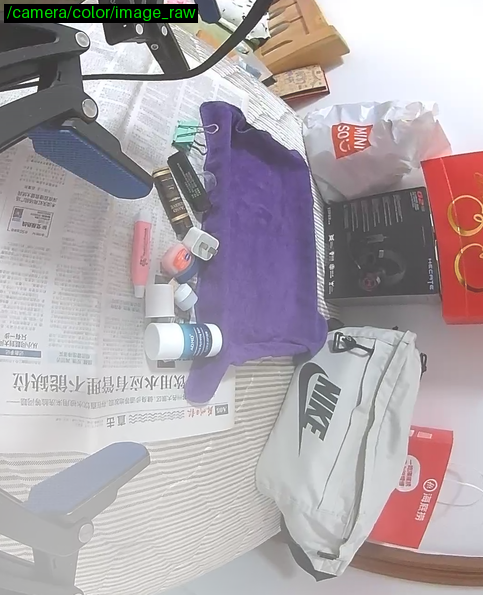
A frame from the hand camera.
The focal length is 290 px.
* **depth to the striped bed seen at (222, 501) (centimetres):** 32.2
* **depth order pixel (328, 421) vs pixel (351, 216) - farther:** pixel (351, 216)
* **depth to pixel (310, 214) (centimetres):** 47.1
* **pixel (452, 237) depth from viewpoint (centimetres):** 38.4
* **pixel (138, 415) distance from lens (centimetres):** 25.4
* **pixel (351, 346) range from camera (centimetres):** 41.7
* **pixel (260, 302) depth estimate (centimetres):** 39.9
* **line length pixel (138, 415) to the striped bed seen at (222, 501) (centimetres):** 19.5
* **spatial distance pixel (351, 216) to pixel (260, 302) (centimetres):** 29.8
